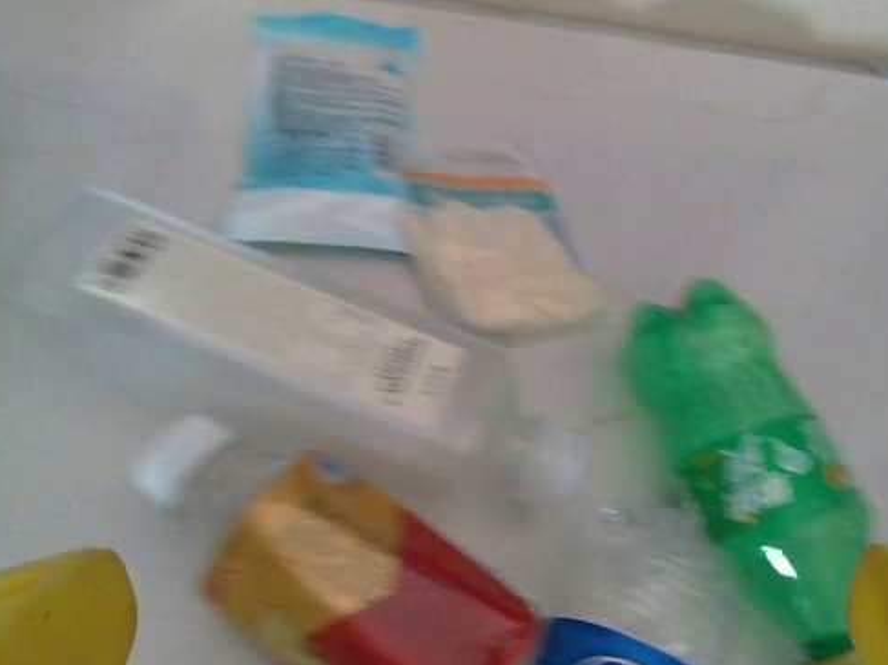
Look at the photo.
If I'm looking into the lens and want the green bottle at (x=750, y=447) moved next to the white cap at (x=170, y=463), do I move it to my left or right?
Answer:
right
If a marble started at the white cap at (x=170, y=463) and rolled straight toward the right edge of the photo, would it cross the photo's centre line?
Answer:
yes
